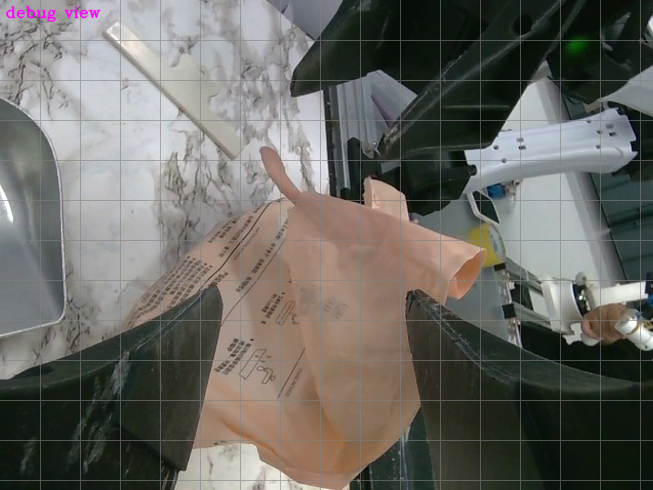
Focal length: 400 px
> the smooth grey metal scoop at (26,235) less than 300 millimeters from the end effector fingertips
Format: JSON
{"value": true}
